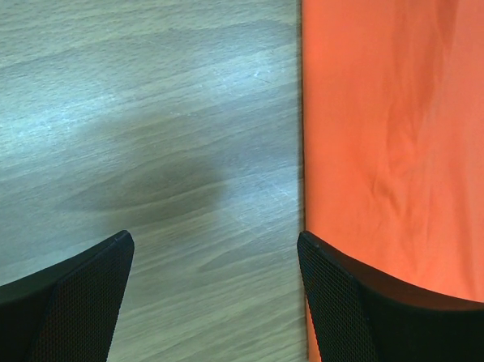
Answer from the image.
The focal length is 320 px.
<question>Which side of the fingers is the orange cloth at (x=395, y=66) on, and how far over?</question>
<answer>Right by 12.2 centimetres.</answer>
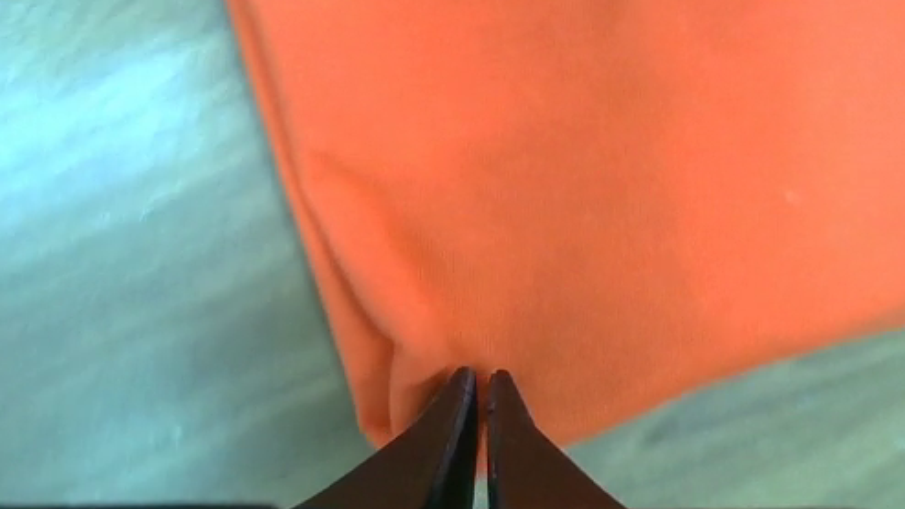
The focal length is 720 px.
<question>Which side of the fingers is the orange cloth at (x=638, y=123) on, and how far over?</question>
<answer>Right by 3.4 centimetres.</answer>
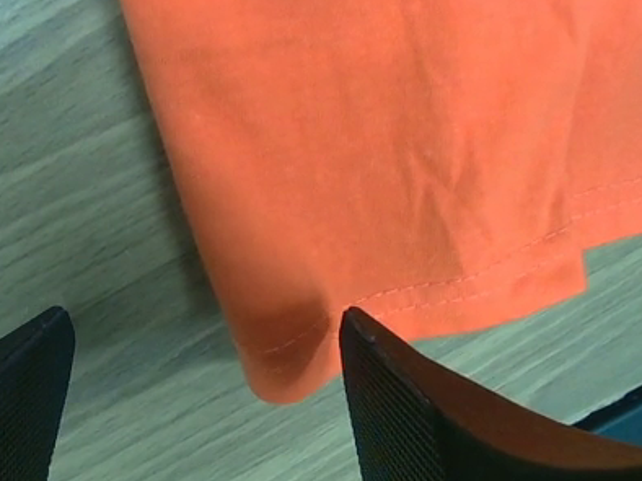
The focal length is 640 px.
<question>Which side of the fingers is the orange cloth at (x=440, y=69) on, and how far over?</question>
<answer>Right by 5.5 centimetres.</answer>
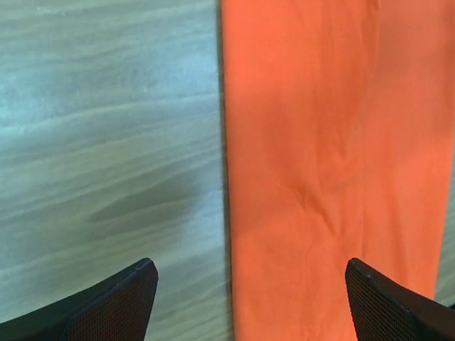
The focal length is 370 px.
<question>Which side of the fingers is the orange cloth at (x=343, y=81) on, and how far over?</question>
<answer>Right by 6.0 centimetres.</answer>
